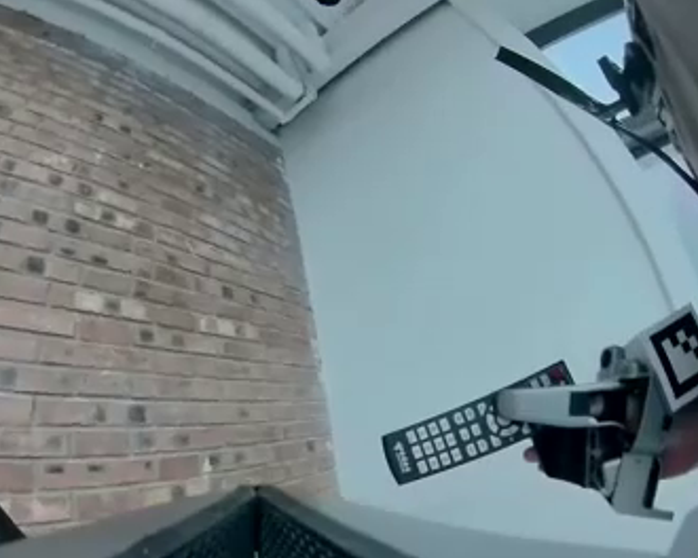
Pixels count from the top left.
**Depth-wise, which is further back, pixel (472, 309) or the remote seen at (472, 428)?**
pixel (472, 309)

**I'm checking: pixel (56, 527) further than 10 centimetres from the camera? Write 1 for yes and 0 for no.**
1

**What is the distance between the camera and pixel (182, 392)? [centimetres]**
63.0

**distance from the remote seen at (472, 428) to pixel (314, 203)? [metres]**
1.268

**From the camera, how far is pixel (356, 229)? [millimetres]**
1268

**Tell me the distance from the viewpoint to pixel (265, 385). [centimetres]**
87.0

